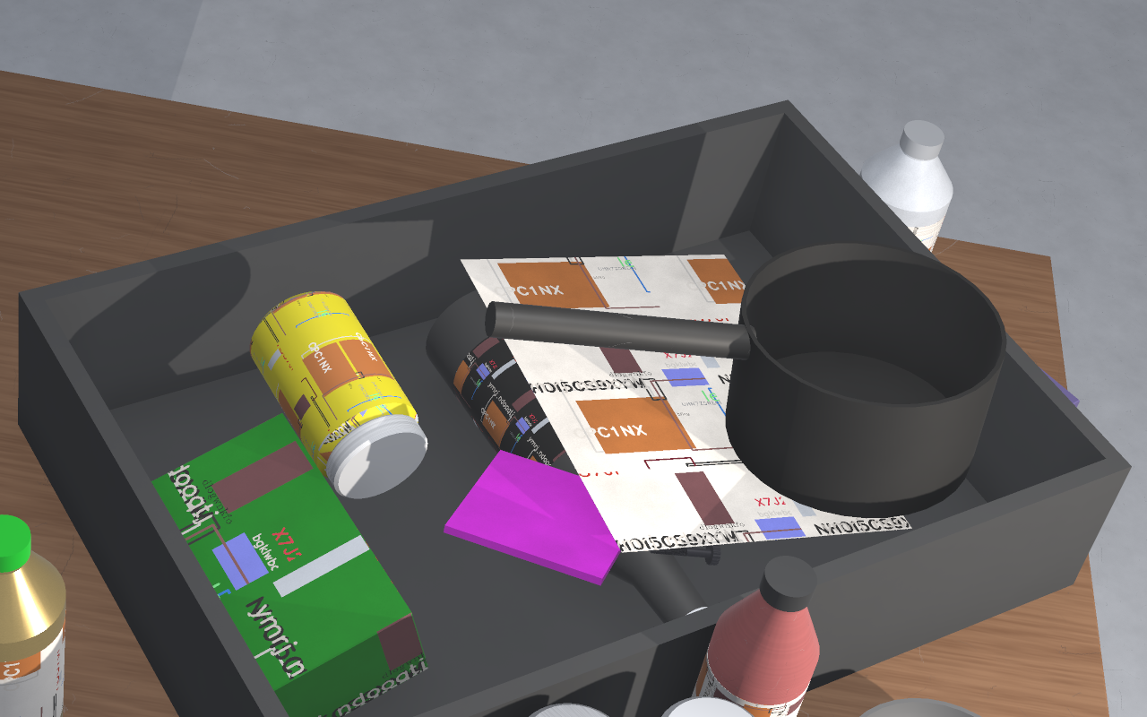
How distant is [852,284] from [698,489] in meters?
0.194

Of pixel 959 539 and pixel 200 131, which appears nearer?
pixel 959 539

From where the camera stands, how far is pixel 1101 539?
2725 mm

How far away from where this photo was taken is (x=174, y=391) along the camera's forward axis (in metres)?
1.552

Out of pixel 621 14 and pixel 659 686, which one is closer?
pixel 659 686

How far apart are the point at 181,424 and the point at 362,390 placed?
0.646 feet

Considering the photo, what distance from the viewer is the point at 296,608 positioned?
134.2 centimetres

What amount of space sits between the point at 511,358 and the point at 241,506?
0.749ft

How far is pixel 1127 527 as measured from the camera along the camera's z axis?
274.7 cm

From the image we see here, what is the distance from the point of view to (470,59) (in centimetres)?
318.7

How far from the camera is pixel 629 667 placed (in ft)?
4.312

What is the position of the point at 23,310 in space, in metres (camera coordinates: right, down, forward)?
(-0.343, -0.030, 1.430)

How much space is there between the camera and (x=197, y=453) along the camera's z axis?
1.517 m

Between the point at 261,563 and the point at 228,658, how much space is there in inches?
4.42

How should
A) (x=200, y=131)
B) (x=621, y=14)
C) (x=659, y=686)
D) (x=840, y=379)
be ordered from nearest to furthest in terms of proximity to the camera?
(x=659, y=686) < (x=840, y=379) < (x=200, y=131) < (x=621, y=14)

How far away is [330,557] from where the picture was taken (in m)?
1.361

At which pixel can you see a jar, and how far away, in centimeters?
(338, 393), 139.0 centimeters

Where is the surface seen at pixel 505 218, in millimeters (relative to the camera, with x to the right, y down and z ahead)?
(-48, -99, 1612)
